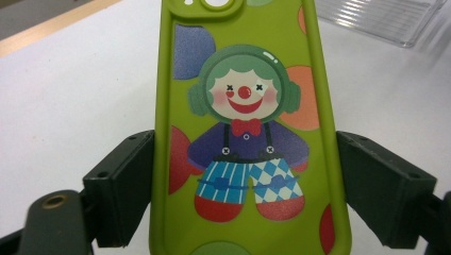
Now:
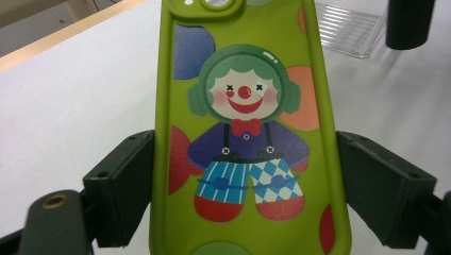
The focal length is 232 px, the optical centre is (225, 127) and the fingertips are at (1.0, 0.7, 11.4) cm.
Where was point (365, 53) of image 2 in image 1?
[409, 42]
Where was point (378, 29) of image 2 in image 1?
[427, 17]
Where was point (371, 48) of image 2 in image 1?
[417, 37]
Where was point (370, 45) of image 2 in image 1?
[416, 34]
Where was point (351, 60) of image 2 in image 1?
[393, 48]
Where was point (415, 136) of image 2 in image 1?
out of view
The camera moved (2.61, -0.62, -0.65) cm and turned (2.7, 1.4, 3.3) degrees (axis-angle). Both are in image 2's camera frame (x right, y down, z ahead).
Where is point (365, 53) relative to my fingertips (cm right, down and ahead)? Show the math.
In image 1: (409, 42)
Lens distortion: small
With the camera's turn undone = (409, 42) rotated by (-2.7, -1.4, -3.3) degrees = (392, 46)
Parallax in x = 392 − 365 = 27 px
Pixels from centre = 392 − 225 = 167 px
Depth = (focal length × move right − pixels from centre × move ahead) / parallax = (232 × 2.61 − 167 × (-0.65)) / 27 = (605.52 − (-108.55)) / 27 = 714.07 / 27 = 26.4 cm
Right of the camera ≈ 16.0 cm
Down from the camera ≈ -8.6 cm
From the fingertips = (right, down, depth) − fingertips = (16.0, -8.6, 26.4) − (1.0, 0.7, 11.4) = (15.0, -9.3, 15.0) cm
Between the fingers? no
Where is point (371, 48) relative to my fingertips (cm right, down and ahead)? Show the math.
In image 1: (417, 37)
Lens distortion: small
With the camera's turn undone = (417, 37) rotated by (-2.7, -1.4, -3.3) degrees = (399, 41)
Parallax in x = 399 − 371 = 28 px
Pixels from centre = 399 − 225 = 174 px
Depth = (focal length × move right − pixels from centre × move ahead) / parallax = (232 × 2.61 − 174 × (-0.65)) / 28 = (605.52 − (-113.1)) / 28 = 718.62 / 28 = 25.7 cm
Right of the camera ≈ 16.4 cm
Down from the camera ≈ -8.9 cm
From the fingertips = (right, down, depth) − fingertips = (16.4, -8.9, 25.7) − (1.0, 0.7, 11.4) = (15.4, -9.6, 14.3) cm
Between the fingers? no
